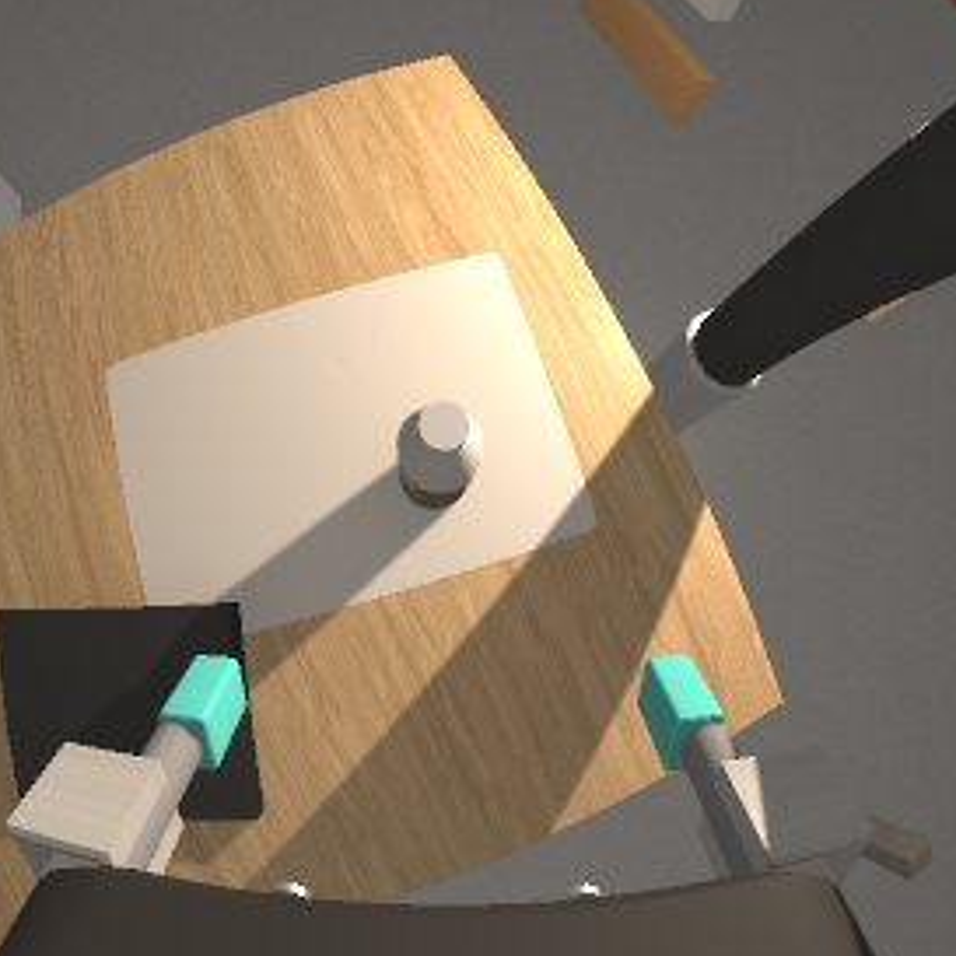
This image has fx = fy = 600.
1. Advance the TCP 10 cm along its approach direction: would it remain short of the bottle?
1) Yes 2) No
1
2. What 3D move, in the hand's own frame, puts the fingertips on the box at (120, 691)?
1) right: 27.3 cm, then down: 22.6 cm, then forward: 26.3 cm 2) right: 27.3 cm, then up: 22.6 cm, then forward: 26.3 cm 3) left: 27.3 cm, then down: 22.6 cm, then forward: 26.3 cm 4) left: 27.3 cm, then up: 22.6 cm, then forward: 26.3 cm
3
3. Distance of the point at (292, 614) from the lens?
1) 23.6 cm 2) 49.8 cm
2
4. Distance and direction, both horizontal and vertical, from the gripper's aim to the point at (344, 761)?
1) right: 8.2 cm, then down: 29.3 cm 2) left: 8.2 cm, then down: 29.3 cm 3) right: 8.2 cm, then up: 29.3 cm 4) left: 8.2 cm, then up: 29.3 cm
2
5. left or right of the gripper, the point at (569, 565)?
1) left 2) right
2
